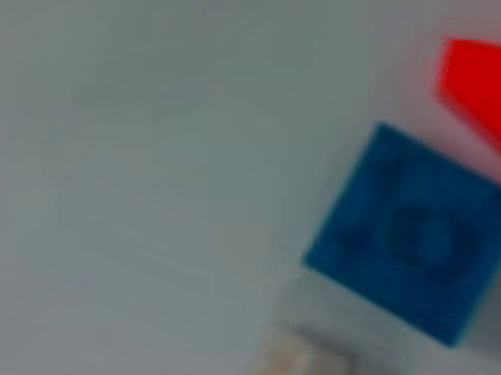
Do you know how wide the blue block is?
3.2 cm.
At what distance from the camera does the blue block appear?
19.3 cm.
